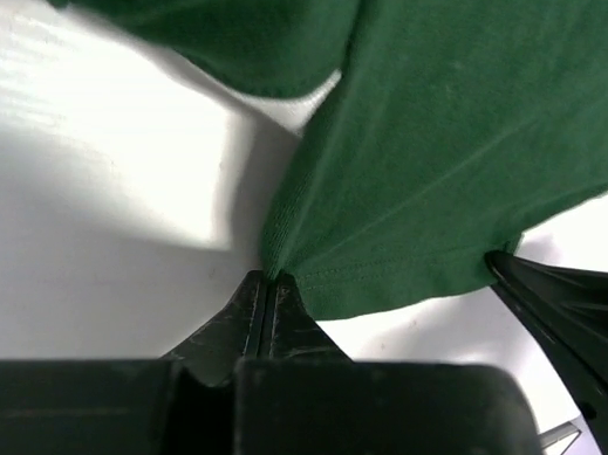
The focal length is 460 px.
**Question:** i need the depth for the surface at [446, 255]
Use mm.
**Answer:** approx. 217 mm

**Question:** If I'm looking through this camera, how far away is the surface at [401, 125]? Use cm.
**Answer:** approx. 14.3 cm

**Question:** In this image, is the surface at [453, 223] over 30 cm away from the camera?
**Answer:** no

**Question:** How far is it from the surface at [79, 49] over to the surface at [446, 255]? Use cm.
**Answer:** approx. 17.5 cm

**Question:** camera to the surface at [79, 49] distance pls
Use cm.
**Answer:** approx. 9.3 cm

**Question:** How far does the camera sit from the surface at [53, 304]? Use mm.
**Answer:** approx. 119 mm

